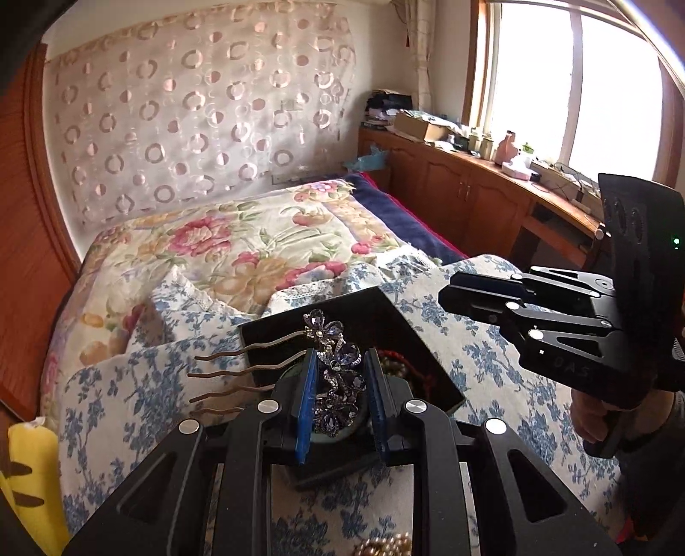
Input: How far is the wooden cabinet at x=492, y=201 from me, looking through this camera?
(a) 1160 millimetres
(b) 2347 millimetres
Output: (a) 1160 millimetres
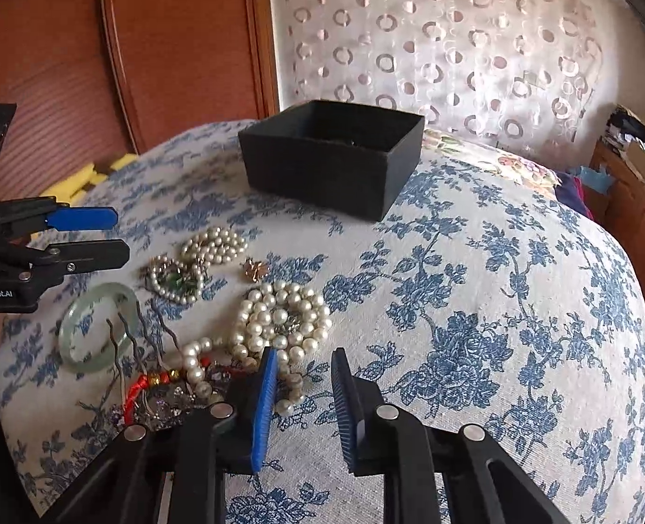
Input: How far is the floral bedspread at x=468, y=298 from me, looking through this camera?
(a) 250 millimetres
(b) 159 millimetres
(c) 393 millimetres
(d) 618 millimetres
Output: (b) 159 millimetres
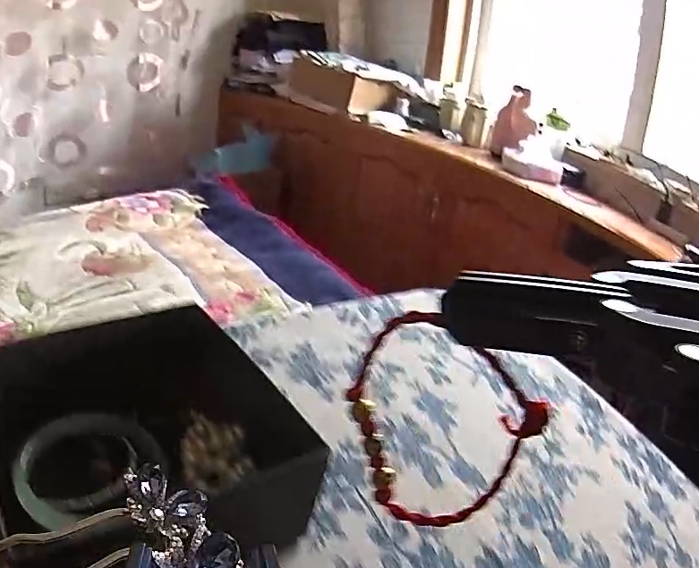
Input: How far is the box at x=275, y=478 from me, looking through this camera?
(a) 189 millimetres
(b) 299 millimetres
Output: (a) 189 millimetres
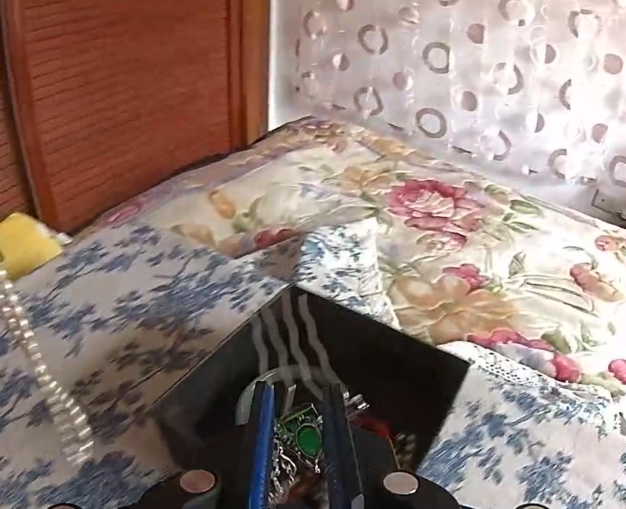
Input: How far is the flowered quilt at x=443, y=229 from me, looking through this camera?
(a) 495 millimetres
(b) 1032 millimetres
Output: (b) 1032 millimetres
